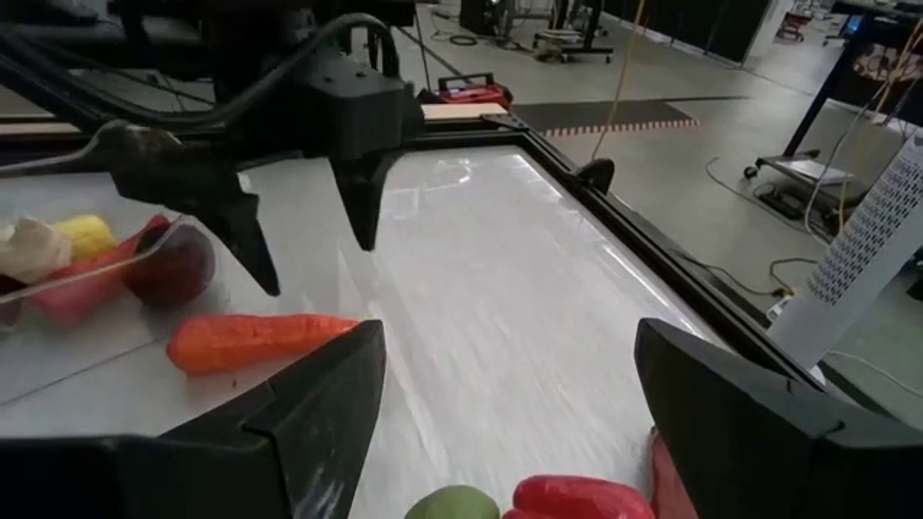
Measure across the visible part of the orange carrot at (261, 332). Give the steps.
Actual size ≈ 3.5 cm
Opposite edges: (259, 315), (265, 362)
Size in pixels = √((265 - 259)² + (362 - 315)²) = 47 px
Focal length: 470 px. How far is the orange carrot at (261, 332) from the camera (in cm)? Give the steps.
Distance = focal length · actual size / size in pixels = 470 · 3.5 / 47 = 35.0 cm
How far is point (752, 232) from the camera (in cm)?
257.8
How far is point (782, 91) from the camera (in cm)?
506.1
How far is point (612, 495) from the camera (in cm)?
23.0
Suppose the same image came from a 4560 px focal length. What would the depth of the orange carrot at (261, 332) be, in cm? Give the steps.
Distance = focal length · actual size / size in pixels = 4560 · 3.5 / 47 = 339.6 cm
